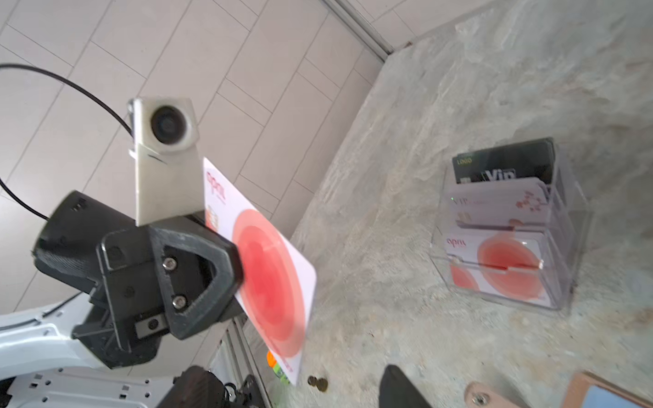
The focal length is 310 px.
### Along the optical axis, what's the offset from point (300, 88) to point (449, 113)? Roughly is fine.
-255 mm

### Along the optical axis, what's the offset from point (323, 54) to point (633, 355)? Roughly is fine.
-533 mm

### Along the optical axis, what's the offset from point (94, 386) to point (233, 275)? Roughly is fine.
-233 mm

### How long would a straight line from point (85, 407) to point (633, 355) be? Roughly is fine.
537 mm

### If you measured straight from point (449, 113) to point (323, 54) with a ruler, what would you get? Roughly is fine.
395 mm

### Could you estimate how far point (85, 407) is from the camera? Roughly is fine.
350 mm

